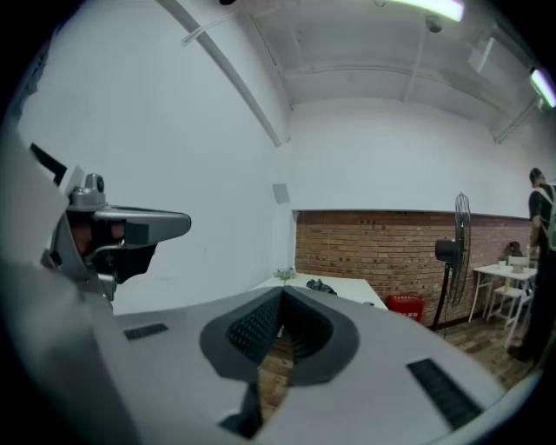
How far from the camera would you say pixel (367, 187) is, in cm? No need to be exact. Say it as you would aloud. one hundred fourteen centimetres
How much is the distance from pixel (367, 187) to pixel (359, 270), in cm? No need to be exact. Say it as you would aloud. eighty-five centimetres
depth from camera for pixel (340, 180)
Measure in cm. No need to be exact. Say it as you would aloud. one hundred twenty-four centimetres
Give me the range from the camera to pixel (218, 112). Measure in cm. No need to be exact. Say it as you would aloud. fifty-nine centimetres
